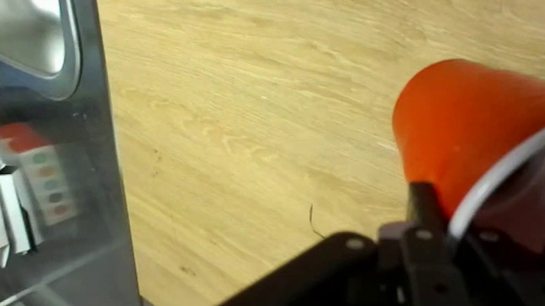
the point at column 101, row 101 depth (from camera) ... 60.0 cm
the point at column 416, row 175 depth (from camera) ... 17.7 cm
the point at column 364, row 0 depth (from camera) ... 31.5 cm
